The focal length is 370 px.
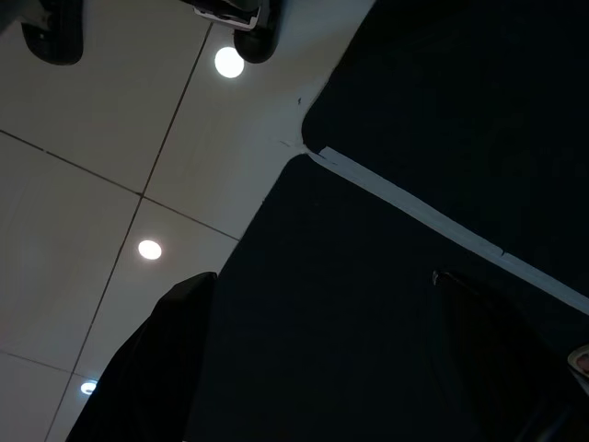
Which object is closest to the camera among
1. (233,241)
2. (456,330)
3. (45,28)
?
(456,330)

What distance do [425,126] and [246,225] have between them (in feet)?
1.160

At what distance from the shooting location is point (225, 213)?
27.03 inches

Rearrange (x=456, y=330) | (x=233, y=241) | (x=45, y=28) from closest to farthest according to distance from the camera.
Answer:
1. (x=456, y=330)
2. (x=45, y=28)
3. (x=233, y=241)

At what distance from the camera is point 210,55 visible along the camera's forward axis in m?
0.552

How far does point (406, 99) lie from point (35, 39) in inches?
21.46

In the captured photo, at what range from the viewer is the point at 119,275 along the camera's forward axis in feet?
2.575

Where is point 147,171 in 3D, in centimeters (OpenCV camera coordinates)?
(-26.2, -7.3, 66.1)

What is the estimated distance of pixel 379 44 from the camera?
1.728 ft

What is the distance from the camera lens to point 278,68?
1.803ft

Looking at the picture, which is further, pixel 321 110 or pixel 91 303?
pixel 91 303

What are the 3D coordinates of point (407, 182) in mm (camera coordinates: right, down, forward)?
(189, -51, 627)

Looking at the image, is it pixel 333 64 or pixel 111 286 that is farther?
pixel 111 286

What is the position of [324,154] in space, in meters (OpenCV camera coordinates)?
(0.048, -0.096, 0.607)

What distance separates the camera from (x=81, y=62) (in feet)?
1.868

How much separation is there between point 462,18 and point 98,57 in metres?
0.529

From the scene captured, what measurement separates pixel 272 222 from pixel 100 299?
44.6cm

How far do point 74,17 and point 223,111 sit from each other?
23.8 cm

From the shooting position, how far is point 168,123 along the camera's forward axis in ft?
1.999

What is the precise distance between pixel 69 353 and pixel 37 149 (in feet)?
1.683

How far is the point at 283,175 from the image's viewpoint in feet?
2.076

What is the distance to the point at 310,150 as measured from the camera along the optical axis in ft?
1.986

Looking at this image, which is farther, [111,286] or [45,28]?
[111,286]
